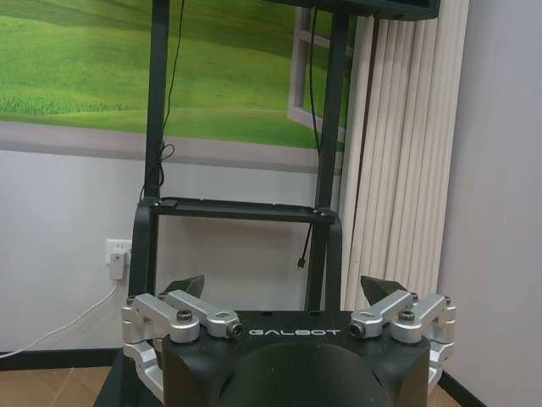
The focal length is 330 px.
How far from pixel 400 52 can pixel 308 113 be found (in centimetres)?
33.5

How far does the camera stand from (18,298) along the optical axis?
100.4cm

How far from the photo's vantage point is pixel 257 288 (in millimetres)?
1171

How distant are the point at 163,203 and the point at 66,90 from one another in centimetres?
45.3

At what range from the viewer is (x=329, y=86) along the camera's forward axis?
985 millimetres

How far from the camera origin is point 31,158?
0.96m

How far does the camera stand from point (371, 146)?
104.0 cm

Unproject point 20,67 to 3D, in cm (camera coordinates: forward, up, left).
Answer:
(92.0, 39.0, 69.0)

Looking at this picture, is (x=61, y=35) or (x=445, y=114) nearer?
(x=61, y=35)

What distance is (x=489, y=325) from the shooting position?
3.213ft

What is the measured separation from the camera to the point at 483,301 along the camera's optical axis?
39.54 inches

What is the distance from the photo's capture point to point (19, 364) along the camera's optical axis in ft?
3.35

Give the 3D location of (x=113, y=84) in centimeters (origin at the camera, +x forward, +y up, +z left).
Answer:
(98.0, 36.4, 45.6)

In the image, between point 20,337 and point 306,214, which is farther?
point 20,337

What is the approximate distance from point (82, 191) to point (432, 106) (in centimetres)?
113.0

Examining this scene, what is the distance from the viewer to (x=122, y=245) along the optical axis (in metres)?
1.04

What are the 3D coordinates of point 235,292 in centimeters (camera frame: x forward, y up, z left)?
(115.4, -29.8, 11.1)

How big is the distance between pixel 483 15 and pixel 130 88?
44.49 inches

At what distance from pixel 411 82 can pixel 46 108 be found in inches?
43.41

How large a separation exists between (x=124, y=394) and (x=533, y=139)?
4.057 feet
